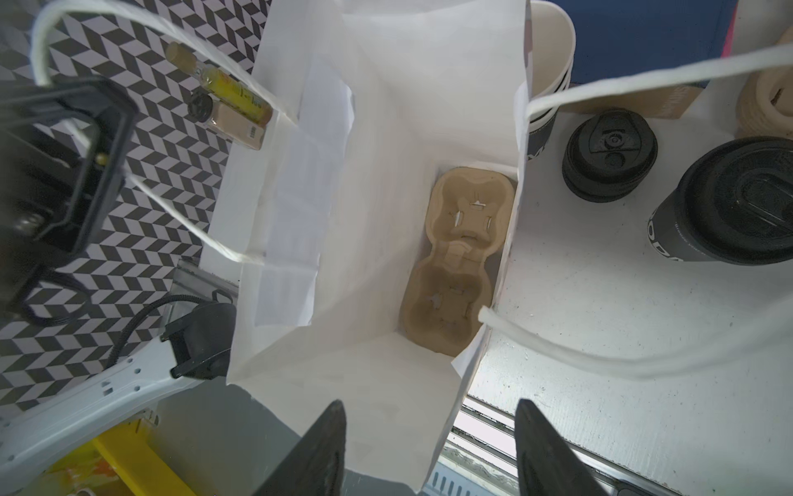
Would the test x > width / 2 evaluate to true for the black plastic lid at pixel (726,206)?
Answer: yes
Does reaching the tan moulded-pulp two-cup carrier at pixel (463,258) with the camera take a longer move than reaching the black plastic lid at pixel (726,206)?
Answer: yes
Would at least one of these be false in the camera view: 'the black plastic lid at pixel (726,206) is right of the gripper', 'the gripper is left of the black plastic lid at pixel (726,206)'?
Answer: no
Moving the black plastic lid at pixel (726,206) and the tan moulded-pulp two-cup carrier at pixel (463,258) only sideways so that one eclipses the other as seen from the camera, which gets eclipsed, the tan moulded-pulp two-cup carrier at pixel (463,258) or the black plastic lid at pixel (726,206)?
Answer: the tan moulded-pulp two-cup carrier
